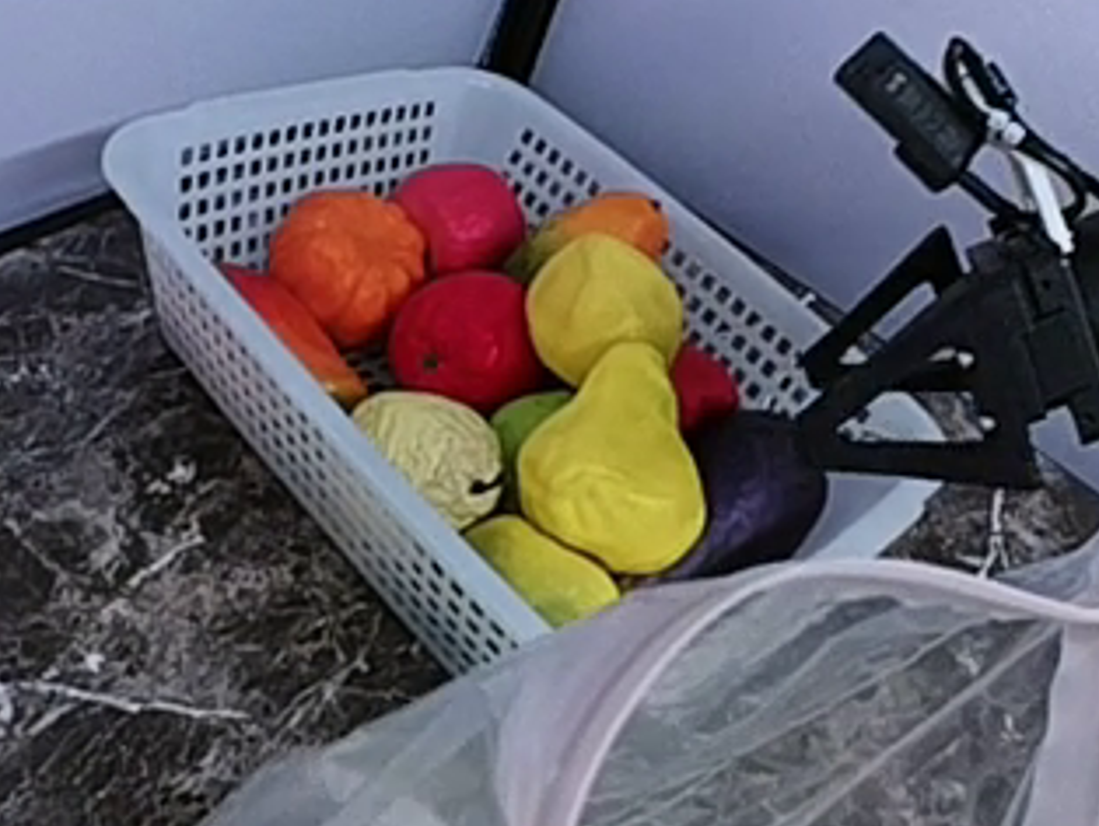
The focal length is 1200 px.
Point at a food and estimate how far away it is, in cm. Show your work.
Location: (344, 250)
Edges: (295, 204), (397, 306)
Size in pixels = sqrt((397 - 295)^2 + (306 - 204)^2) = 144 px
Physical size: about 7.0 cm
Distance = focal length * physical size / size in pixels = 1200 * 7.0 / 144 = 58.3 cm
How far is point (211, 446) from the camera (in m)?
0.533
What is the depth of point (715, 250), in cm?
60.2
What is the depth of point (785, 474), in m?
0.515
